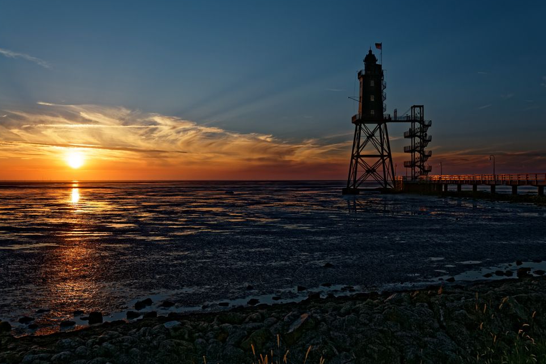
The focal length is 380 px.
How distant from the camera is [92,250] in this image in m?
16.2

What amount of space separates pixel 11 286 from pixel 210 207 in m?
30.8

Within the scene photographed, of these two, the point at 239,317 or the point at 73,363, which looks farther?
the point at 239,317

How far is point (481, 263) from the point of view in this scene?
518 inches

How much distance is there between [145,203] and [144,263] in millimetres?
38735

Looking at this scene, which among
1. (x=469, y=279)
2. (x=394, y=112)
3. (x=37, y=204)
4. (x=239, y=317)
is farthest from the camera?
(x=394, y=112)

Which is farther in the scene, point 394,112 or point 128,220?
point 394,112

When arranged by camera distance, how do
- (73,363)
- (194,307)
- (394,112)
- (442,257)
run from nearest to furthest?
1. (73,363)
2. (194,307)
3. (442,257)
4. (394,112)

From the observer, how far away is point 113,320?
8.04 metres

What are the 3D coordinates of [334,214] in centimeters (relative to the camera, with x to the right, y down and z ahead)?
(544, 283, 3297)

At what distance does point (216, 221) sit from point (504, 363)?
78.0 feet

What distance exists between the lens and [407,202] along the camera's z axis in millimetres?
48737

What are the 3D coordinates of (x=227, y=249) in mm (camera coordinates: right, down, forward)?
(-1969, 2914, 16137)

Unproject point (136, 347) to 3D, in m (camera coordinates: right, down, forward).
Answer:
(-2.19, 2.67, 6.08)

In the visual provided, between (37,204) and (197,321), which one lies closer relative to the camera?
(197,321)

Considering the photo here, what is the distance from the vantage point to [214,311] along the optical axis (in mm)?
8475

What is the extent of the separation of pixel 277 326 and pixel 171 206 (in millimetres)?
39029

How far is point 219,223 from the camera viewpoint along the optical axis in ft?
86.7

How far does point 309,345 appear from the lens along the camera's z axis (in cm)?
583

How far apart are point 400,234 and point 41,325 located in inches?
674

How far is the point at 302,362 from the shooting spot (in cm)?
558

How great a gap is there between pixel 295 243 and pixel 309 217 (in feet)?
41.2

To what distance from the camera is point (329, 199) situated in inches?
2233
